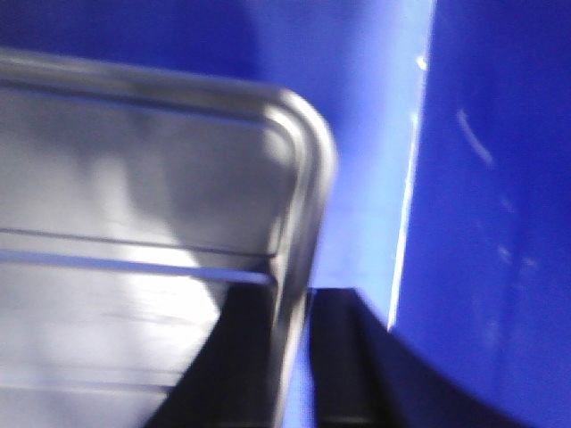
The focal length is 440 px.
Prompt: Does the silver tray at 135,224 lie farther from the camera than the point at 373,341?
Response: Yes.

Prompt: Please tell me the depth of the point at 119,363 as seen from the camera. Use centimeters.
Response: About 12.5 cm.

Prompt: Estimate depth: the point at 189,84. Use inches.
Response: About 4.1 in.

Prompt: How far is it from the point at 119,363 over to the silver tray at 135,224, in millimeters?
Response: About 42 mm.

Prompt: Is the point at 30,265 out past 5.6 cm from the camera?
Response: Yes.

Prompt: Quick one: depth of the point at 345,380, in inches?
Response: About 3.1 in.

